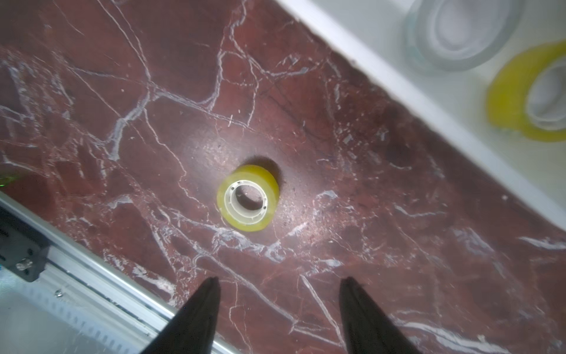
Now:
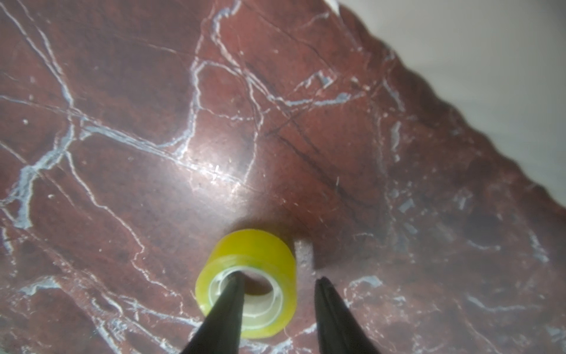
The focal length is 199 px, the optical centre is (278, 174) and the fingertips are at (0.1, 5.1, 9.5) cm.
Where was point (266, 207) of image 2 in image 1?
[261, 142]
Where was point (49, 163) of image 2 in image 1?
[133, 116]
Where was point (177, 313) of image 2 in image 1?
[205, 221]
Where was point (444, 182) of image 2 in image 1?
[370, 122]
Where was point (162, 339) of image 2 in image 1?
[195, 242]
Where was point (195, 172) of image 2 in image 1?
[218, 120]
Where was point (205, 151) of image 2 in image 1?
[225, 106]
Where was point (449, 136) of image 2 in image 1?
[369, 92]
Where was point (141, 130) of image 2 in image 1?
[188, 94]
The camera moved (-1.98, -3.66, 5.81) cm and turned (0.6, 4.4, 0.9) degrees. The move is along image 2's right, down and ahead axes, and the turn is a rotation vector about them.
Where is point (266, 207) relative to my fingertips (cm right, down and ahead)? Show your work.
Match in image 1: (261, 142)
Lens distortion: small, but non-square pixels can throw off triangulation
Estimated depth ≈ 9.7 cm
Right of the camera = (x − centre x) × depth / focal length = (266 − 278) × 9.7 / 199 = -0.6 cm
Down from the camera = (y − centre y) × depth / focal length = (207 − 174) × 9.7 / 199 = 1.6 cm
From the fingertips = (right, down, depth) − fingertips = (-0.6, 1.6, 9.7) − (0.1, 5.1, 9.5) = (-0.7, -3.5, 0.2) cm
Between the fingers? no
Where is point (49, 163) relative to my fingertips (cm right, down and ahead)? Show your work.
Match in image 1: (133, 116)
Lens distortion: small
Without the rotation = (133, 116) rotated by (-0.6, -4.4, -0.9) degrees = (108, 117)
Shift in x = 108 − 49 = 59 px
Pixels from centre = 108 − 278 = -170 px
Depth = (focal length × move right − pixels from centre × move ahead) / shift = (199 × (-1.98) − (-170) × 5.81) / 59 = (-394.02 − (-987.7)) / 59 = 593.68 / 59 = 10.1 cm
Right of the camera = (x − centre x) × depth / focal length = (49 − 278) × 10.1 / 199 = -11.6 cm
Down from the camera = (y − centre y) × depth / focal length = (163 − 174) × 10.1 / 199 = -0.6 cm
From the fingertips = (right, down, depth) − fingertips = (-11.6, -0.6, 10.1) − (0.1, 5.1, 9.5) = (-11.7, -5.7, 0.6) cm
Between the fingers? no
